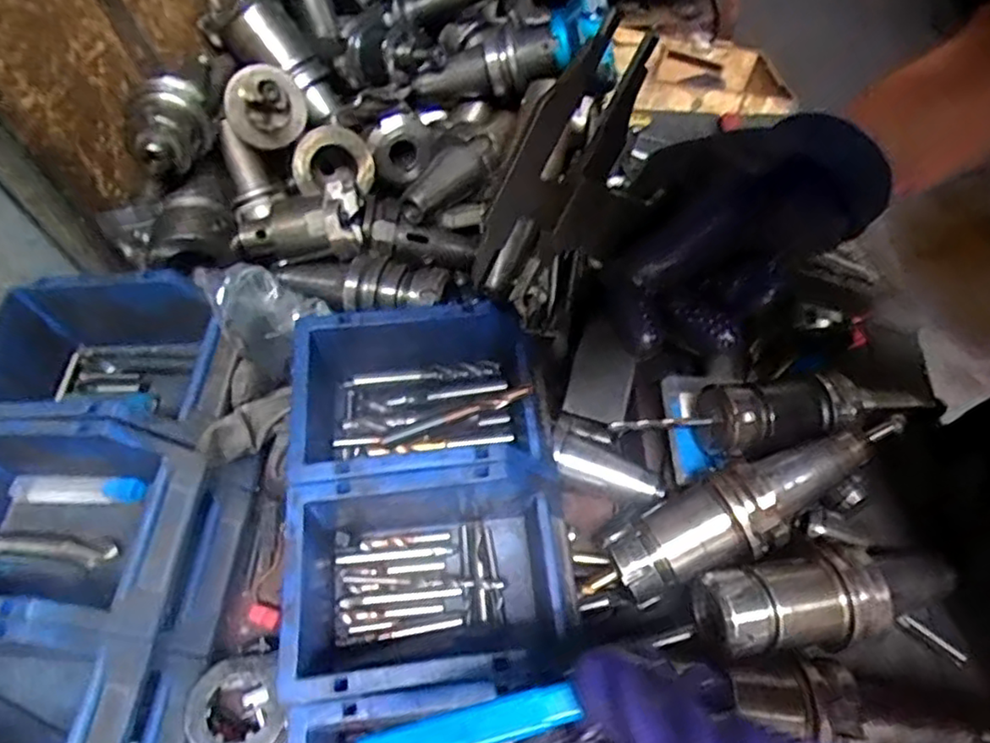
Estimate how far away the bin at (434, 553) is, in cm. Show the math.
Edges: (283, 584), (574, 586)
Actual size ≈ 15.9 cm
Size in pixels = √((574 − 283)² + (586 − 584)²) = 291 px
Focal length ≈ 650 px
Depth = focal length × actual size ÷ size in pixels = 650 × 15.9 ÷ 291 = 35.5 cm
